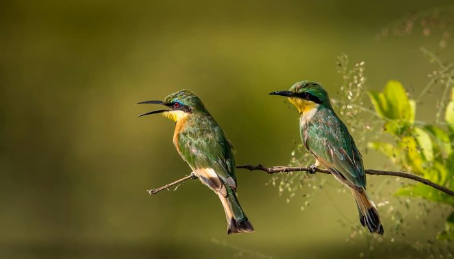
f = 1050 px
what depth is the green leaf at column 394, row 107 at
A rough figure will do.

98 cm

